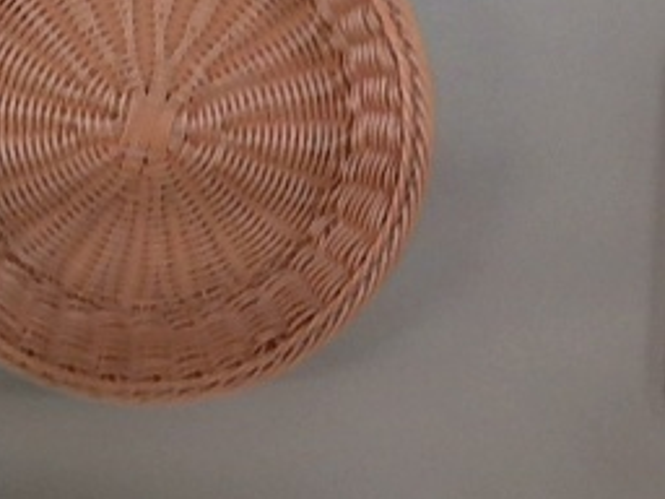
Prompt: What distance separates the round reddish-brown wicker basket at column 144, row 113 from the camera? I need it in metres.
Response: It's 0.544 metres away.

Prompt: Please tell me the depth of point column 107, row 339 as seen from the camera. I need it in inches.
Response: I'd estimate 22.2 inches.

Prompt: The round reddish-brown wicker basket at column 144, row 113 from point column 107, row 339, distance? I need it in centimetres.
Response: Estimated: 12.9 centimetres.

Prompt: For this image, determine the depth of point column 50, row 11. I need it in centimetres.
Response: It's 52.5 centimetres away.

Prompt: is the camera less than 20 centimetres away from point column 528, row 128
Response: no

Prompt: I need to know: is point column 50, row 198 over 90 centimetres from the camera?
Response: no

